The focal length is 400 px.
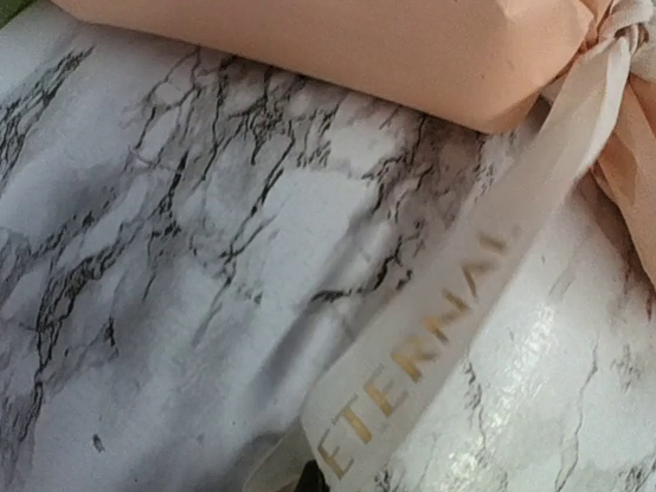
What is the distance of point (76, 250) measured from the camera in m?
0.106

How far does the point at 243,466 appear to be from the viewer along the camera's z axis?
0.092 m

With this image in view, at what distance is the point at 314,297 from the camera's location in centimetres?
10.8

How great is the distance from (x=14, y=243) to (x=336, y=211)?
0.107 m

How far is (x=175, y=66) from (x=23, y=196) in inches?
2.80

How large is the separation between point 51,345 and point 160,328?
0.037 m

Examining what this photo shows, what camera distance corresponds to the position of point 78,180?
0.369ft

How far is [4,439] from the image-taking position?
8.5 centimetres

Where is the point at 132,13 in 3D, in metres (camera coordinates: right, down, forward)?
(-0.065, -0.078, 0.107)

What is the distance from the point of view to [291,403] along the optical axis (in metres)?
0.098

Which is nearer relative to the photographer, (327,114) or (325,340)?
(325,340)

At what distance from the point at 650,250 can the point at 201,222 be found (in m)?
0.147

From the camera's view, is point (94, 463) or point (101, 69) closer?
point (94, 463)

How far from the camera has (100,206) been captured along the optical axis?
0.362 feet

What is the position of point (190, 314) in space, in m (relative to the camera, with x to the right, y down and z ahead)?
(-0.038, 0.018, 0.103)

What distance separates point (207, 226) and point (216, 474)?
0.227ft

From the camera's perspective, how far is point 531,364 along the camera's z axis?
106 mm

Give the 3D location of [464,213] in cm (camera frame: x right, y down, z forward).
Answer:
(4.2, -1.0, 11.9)

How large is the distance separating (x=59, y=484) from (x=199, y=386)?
0.057 metres

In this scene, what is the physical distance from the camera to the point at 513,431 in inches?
3.93
